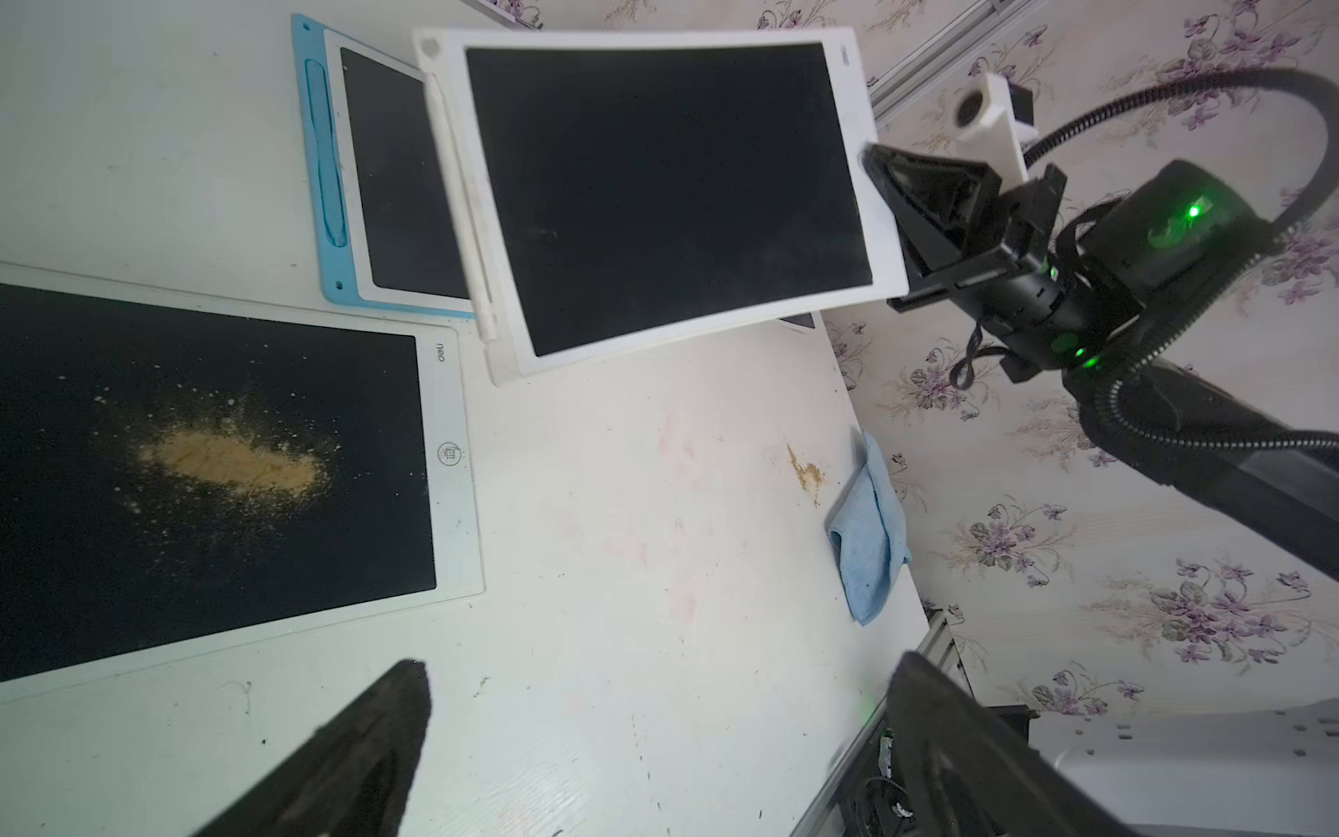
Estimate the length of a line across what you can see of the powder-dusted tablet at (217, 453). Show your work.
Actual span ≈ 13.5 cm
Opposite edges: (217, 314), (217, 633)
Span in the image = 633 - 314 = 319 px
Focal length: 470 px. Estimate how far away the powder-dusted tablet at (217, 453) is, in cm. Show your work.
Distance = focal length × actual span / span in the image = 470 × 13.5 / 319 = 19.9 cm
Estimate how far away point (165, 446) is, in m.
0.198
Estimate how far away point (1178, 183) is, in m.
0.260
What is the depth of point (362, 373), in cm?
26.0
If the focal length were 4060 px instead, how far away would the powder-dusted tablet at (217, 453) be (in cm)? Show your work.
Distance = focal length × actual span / span in the image = 4060 × 13.5 / 319 = 171.8 cm
